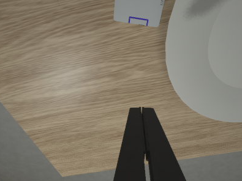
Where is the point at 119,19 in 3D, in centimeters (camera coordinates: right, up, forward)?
(-0.2, 8.3, 17.6)

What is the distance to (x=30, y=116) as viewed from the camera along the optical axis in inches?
10.33

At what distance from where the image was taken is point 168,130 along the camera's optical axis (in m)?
0.269

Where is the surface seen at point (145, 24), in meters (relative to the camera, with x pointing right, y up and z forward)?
(0.029, 0.079, 0.177)

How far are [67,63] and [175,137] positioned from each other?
0.224m

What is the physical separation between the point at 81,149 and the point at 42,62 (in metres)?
0.182

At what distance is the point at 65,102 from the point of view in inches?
9.64

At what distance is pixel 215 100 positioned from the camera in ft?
0.713

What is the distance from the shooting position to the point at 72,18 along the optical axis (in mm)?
179

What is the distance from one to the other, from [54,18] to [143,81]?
137 mm

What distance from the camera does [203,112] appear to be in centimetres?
22.5

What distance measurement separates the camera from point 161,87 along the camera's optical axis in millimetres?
223

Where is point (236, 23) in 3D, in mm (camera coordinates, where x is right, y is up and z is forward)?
(135, 78, 168)

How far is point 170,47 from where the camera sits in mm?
176

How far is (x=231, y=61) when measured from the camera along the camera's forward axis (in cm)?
19.3
